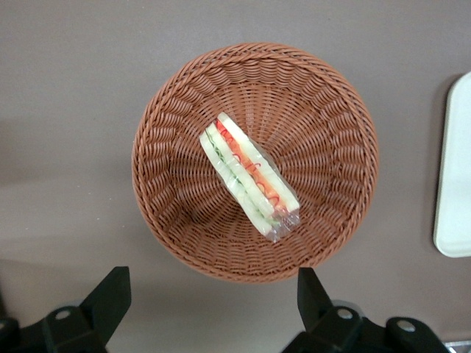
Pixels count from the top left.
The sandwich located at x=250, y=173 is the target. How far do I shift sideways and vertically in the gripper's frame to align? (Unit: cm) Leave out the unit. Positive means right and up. 2.6, 3.7
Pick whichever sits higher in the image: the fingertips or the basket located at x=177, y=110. the basket located at x=177, y=110
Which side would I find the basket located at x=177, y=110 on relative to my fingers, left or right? left
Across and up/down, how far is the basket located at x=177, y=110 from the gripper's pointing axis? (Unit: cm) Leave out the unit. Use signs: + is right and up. -5.8, 10.4
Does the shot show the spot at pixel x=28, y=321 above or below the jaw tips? below
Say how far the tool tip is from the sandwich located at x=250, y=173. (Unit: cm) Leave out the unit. 14.5
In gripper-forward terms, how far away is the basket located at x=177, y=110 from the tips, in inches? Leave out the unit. 7.7
